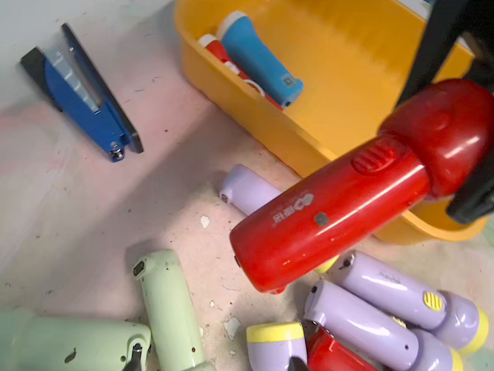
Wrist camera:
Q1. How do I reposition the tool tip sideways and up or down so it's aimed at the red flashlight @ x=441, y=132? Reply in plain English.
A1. Shift it 9.0 cm to the right and 5.3 cm up.

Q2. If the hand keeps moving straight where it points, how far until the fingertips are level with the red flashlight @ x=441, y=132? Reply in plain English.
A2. About 5.4 cm along the axis.

